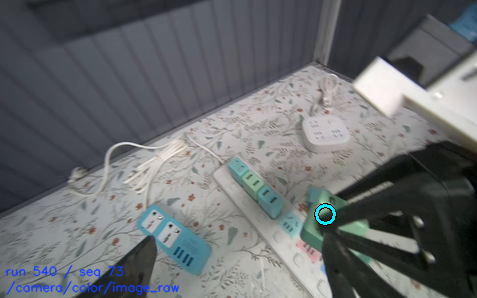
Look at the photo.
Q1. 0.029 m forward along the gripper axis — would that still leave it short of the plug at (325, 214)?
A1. Yes

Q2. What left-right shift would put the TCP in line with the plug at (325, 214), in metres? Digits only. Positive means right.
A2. +0.077

